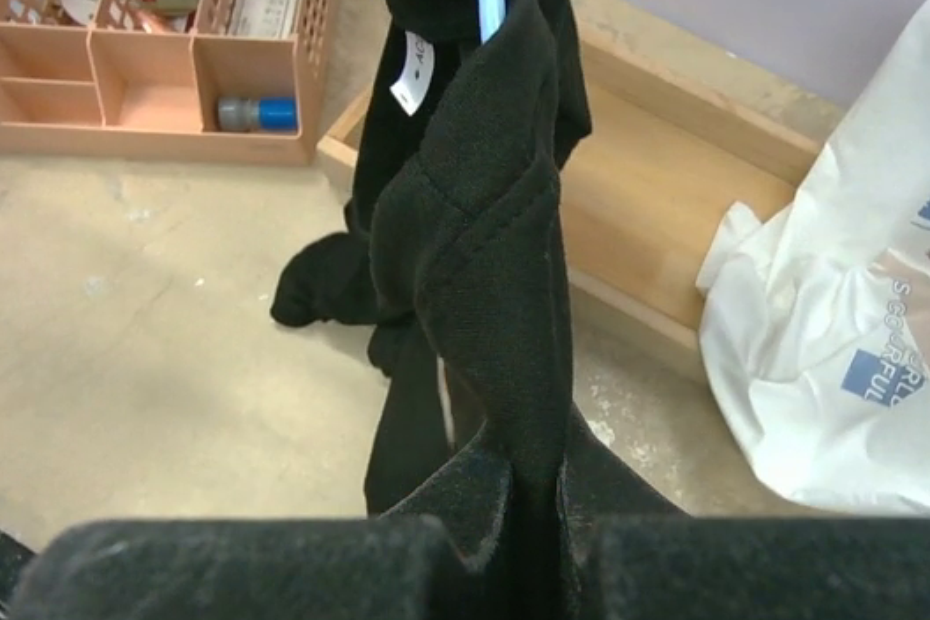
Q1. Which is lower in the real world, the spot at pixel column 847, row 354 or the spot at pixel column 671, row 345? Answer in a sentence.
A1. It's the spot at pixel column 671, row 345.

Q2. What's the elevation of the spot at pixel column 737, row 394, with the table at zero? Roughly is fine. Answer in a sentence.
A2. Its height is 7 cm.

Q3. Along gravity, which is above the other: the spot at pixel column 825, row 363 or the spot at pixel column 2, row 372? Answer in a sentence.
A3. It's the spot at pixel column 825, row 363.

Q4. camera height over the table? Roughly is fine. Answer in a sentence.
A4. The camera is at 55 cm.

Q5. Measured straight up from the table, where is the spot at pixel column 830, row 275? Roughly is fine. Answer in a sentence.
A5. It's 7 cm up.

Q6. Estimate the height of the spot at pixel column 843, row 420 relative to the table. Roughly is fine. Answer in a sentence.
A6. Its height is 8 cm.

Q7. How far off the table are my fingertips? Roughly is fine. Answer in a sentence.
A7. The tips are 40 cm up.

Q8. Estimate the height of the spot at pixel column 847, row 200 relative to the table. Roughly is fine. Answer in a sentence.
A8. It's 6 cm up.

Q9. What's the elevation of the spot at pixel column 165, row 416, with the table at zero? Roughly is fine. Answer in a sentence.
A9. It's 0 cm up.

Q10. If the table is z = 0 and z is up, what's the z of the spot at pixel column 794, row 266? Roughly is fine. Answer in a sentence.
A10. It's 4 cm up.

